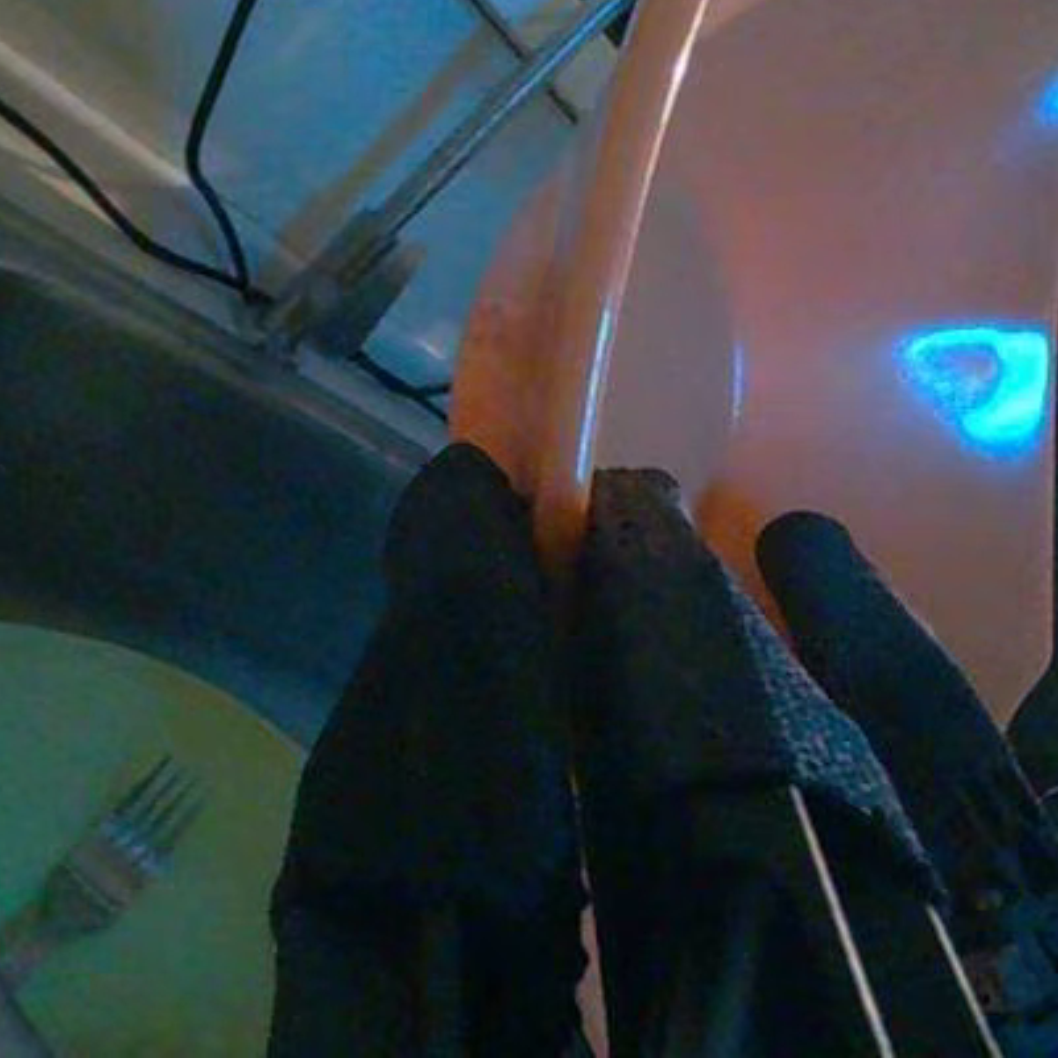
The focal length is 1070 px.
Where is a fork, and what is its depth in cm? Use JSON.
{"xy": [114, 850], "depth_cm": 37.2}
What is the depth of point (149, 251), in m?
0.510
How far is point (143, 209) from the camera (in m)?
0.529
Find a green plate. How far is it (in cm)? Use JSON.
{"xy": [204, 914], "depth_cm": 37.6}
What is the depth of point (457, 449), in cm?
9.4
